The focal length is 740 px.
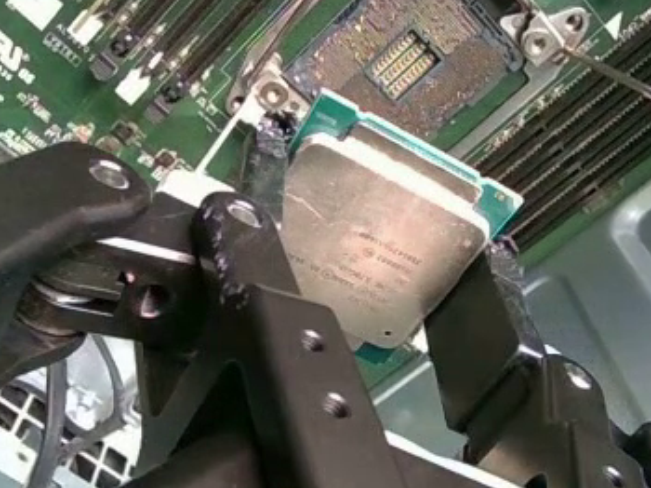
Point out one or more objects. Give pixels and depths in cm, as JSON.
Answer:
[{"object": "cpu", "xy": [372, 222], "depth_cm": 14.2}]

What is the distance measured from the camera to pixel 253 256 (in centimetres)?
10.7

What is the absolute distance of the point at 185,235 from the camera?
116 millimetres

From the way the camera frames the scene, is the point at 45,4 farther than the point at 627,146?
No

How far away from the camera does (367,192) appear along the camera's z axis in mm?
140

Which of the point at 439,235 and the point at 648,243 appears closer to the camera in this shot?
the point at 439,235

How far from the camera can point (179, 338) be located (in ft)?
0.376

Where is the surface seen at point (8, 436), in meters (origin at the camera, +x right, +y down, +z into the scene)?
(-0.097, 0.059, 0.221)

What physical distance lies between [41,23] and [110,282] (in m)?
0.156

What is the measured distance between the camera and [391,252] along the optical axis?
0.145m

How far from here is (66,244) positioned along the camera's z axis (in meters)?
0.095

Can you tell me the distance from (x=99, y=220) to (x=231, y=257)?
1.9 centimetres

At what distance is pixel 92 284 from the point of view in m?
0.106

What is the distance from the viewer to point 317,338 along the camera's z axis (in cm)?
9.0

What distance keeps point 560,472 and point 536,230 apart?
0.586 ft

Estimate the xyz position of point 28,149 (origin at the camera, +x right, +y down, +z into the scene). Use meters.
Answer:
(-0.102, -0.032, 0.252)

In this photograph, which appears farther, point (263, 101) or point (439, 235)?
point (263, 101)

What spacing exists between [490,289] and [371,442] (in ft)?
0.218
